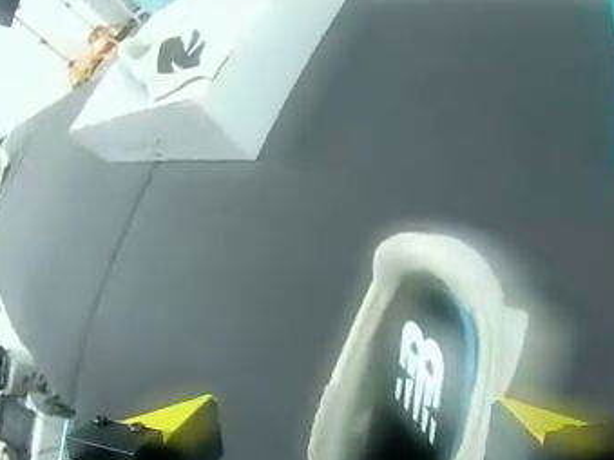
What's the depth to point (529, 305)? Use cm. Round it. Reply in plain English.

Point (529, 305) lies at roughly 22 centimetres from the camera.

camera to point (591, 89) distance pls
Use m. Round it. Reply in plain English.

The depth of point (591, 89) is 0.25 metres.

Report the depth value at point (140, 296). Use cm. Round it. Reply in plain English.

Point (140, 296) has a depth from the camera of 42 centimetres.

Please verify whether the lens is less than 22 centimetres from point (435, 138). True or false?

False

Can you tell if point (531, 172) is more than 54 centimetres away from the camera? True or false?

False

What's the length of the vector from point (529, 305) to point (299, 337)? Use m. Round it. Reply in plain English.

The direct distance between point (529, 305) and point (299, 337) works out to 0.17 metres.

